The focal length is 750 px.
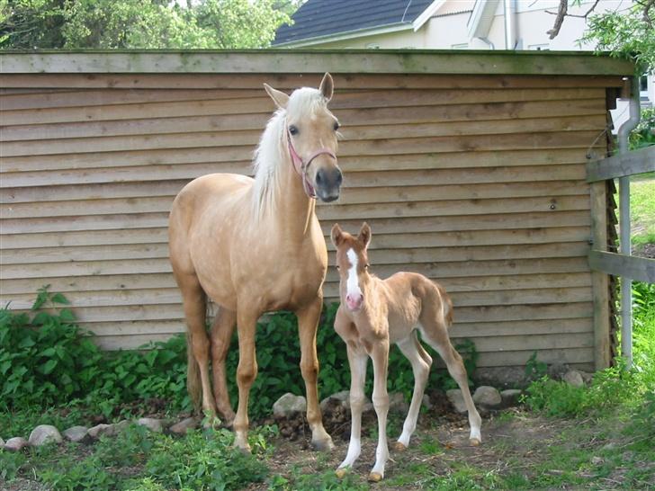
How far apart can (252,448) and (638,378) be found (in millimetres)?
2950

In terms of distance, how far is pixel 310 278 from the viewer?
4871mm

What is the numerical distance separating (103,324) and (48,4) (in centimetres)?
1378

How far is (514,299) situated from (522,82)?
6.08ft

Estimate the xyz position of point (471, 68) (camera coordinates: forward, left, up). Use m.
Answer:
(6.06, -1.16, 1.42)

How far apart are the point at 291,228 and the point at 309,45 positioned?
55.0ft

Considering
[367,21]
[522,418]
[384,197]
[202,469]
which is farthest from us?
[367,21]

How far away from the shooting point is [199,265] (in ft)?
18.6

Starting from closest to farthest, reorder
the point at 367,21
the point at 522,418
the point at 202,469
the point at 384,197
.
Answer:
the point at 202,469, the point at 522,418, the point at 384,197, the point at 367,21

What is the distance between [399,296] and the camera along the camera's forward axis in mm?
4926

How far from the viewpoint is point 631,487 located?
395 cm

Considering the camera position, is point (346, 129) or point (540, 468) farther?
point (346, 129)

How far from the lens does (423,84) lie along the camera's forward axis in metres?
6.32

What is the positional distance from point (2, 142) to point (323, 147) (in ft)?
11.9

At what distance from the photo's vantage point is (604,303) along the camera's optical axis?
645cm

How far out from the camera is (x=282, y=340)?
6234 mm

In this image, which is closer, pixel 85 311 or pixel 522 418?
pixel 522 418

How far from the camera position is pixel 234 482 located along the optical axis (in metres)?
4.40

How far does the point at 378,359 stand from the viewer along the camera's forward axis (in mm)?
4582

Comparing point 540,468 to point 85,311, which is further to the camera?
point 85,311

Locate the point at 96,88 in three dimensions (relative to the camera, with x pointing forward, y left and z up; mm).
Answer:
(6422, 1968, 1339)

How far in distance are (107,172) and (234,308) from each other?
1.99 metres

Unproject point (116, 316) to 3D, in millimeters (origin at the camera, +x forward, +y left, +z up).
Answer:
(6707, 1879, -629)
